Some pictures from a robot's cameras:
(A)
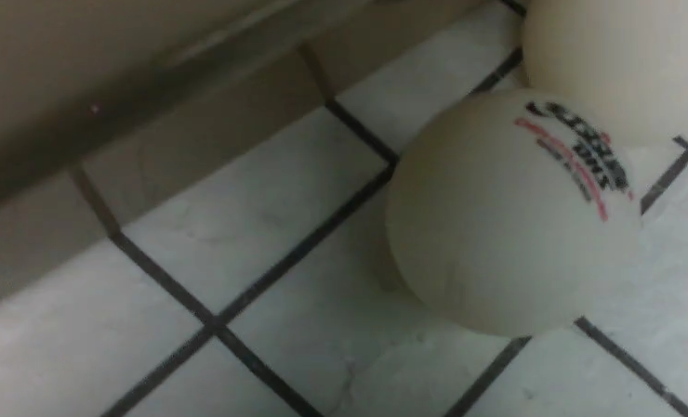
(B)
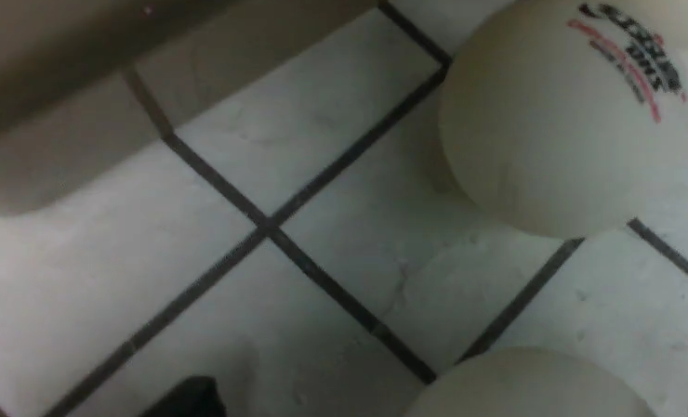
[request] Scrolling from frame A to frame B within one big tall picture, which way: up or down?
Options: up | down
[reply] down
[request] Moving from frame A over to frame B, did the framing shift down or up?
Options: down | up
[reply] down
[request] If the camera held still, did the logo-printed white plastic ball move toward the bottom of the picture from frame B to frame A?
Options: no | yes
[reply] yes
